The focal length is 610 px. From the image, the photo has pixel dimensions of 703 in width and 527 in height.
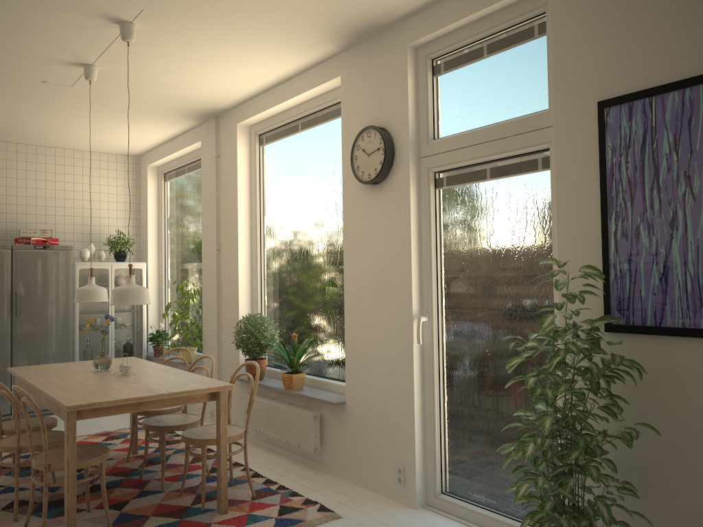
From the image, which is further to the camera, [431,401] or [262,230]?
[262,230]

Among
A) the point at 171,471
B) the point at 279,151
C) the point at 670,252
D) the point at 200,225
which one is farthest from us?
the point at 200,225

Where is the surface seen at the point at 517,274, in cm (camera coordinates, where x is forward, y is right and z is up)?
(314, 86, -8)

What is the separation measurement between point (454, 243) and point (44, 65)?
124 inches

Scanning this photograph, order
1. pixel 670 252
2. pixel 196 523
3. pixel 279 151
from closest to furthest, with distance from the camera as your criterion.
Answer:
pixel 670 252 → pixel 196 523 → pixel 279 151

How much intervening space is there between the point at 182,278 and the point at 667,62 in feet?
18.0

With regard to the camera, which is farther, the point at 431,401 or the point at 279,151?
the point at 279,151

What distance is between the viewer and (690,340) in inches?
92.6

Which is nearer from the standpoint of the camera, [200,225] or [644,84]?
[644,84]

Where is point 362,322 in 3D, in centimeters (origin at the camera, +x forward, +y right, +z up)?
(397, 7, -42)

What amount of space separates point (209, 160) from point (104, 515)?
3384mm

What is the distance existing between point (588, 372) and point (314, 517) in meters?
1.89

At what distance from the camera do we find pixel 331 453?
4231mm

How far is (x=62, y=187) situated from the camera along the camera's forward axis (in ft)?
22.6

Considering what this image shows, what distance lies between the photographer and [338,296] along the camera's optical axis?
447 centimetres

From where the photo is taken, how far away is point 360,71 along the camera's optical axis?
400 centimetres

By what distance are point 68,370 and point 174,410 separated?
2.63 ft

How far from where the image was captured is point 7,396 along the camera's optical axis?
3454 millimetres

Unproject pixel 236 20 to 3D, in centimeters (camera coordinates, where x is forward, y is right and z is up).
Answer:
(361, -68, 142)

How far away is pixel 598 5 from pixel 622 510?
2.17 meters

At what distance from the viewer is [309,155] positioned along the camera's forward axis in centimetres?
479

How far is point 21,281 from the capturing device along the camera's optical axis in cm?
615

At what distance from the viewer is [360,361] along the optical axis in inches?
157
